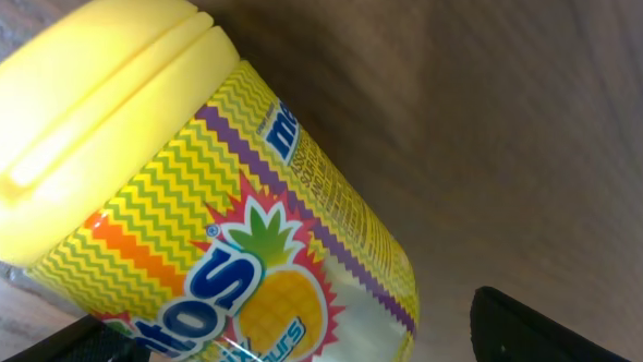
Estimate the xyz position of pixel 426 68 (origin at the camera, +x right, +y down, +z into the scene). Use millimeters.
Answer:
(34, -37, 118)

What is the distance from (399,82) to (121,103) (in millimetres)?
87

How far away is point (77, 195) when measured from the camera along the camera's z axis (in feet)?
0.173

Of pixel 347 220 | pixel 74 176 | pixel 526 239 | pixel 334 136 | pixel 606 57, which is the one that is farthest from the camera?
pixel 526 239

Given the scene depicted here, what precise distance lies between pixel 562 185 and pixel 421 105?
0.083m

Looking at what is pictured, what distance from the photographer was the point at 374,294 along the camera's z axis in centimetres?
7.9

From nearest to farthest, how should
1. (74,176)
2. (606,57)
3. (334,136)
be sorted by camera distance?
(74,176) < (334,136) < (606,57)

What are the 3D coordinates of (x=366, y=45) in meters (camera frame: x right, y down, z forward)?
(0.014, -0.042, 0.109)

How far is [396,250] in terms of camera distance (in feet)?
0.298

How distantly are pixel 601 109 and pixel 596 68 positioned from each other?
0.060 feet

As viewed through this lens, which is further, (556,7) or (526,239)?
(526,239)

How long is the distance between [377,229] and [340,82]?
0.049m

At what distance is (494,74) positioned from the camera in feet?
0.417

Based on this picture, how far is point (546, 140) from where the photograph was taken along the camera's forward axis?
0.475 feet

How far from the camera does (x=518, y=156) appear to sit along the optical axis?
143 millimetres

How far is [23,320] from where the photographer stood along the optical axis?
0.338ft

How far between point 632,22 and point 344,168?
12.4cm

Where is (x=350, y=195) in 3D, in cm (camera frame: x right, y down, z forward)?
(0.7, 0.3, 8.2)

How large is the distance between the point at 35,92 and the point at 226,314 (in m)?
0.048

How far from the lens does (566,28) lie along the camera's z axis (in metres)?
0.130

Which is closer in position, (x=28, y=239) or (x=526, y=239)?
(x=28, y=239)

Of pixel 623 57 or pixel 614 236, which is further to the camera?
pixel 614 236

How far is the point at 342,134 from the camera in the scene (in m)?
0.116
